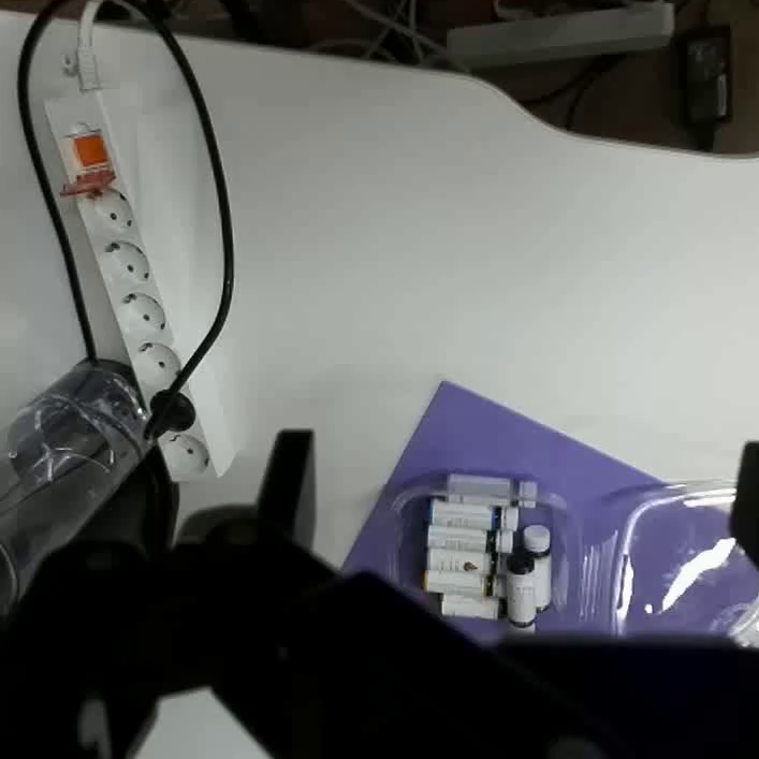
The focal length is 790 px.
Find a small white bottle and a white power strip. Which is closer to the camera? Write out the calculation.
Small white bottle: pixel (533, 535), depth ≈ 66.1 cm
White power strip: pixel (618, 30), depth ≈ 119.7 cm
Depths: 66.1 < 119.7
Answer: small white bottle
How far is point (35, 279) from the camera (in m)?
0.671
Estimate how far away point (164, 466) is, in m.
0.717
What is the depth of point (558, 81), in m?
1.304
